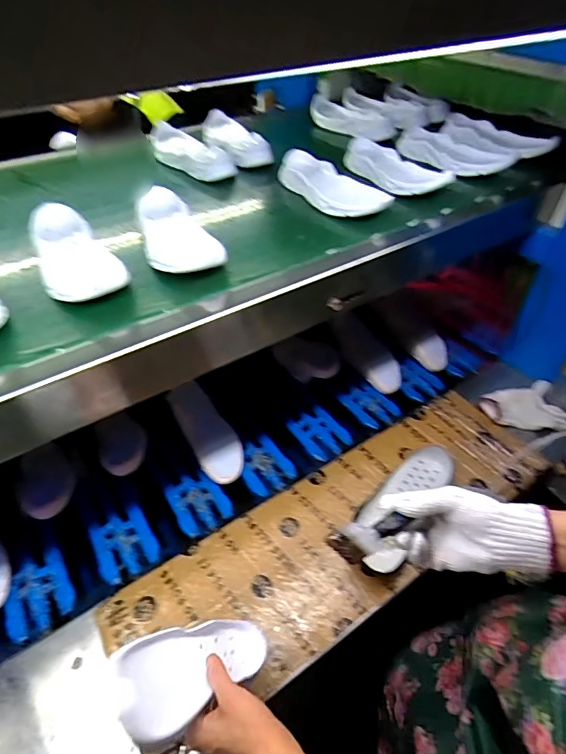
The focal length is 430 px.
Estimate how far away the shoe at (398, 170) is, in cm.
71.8
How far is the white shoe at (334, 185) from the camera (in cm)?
67.7
